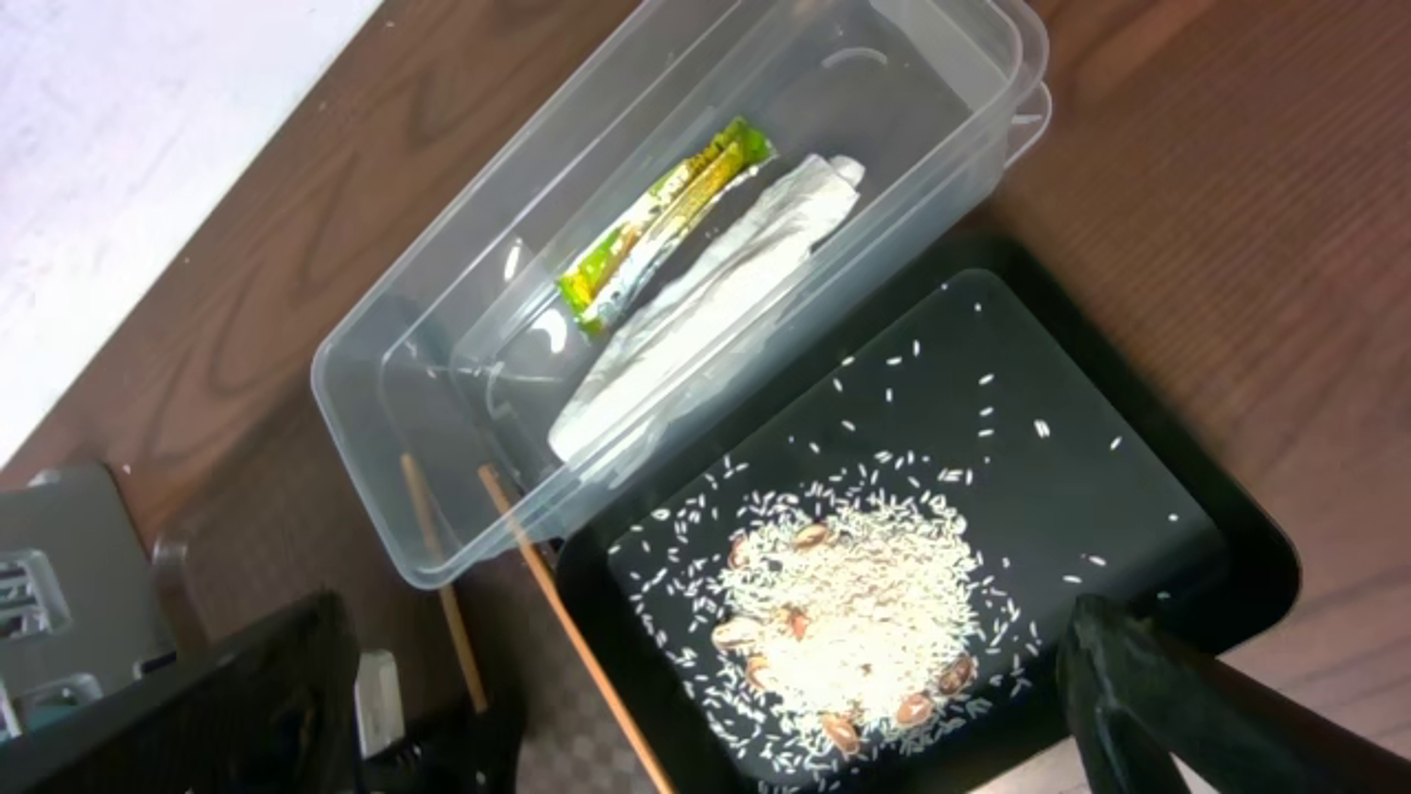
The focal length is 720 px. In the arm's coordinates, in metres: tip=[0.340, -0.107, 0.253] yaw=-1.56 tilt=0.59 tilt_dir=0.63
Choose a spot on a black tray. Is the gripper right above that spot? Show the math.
Black tray: at (1134, 503)
Where the gripper would land: (900, 489)
Gap right in the image ≈ 0.096 m
Gap up in the image ≈ -0.002 m
Image right, in the arm's axes = (cos(yaw), sin(yaw)) = (cos(-1.56), sin(-1.56)) = (0.011, -1.000)
Image up, in the arm's axes = (-sin(yaw), cos(yaw)) = (1.000, 0.011)
Move = gap right × image right + gap up × image up = 0.096 × (0.011, -1.000) + (-0.002) × (1.000, 0.011) = (-0.001, -0.096) m
Target = tip + move = (0.340, -0.107) + (-0.001, -0.096) = (0.339, -0.203) m
Distance to move = √((-0.001)² + (-0.096)²) = 0.096 m
Lined up (within 0.02 m)? 0.096 ≥ 0.02, so no
